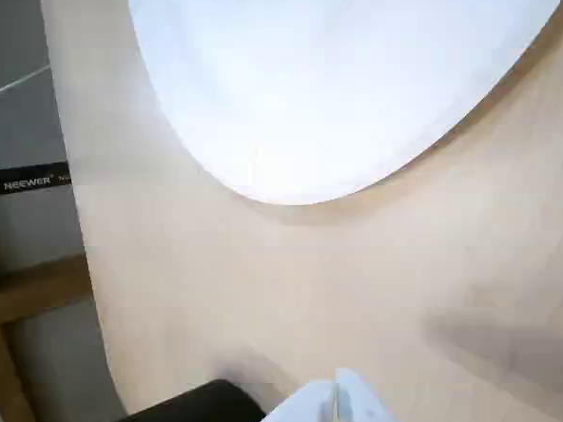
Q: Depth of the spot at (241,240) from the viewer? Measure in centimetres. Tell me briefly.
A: Depth: 16.8 centimetres.
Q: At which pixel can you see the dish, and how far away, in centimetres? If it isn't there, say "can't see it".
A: (336,93), 11.2 centimetres
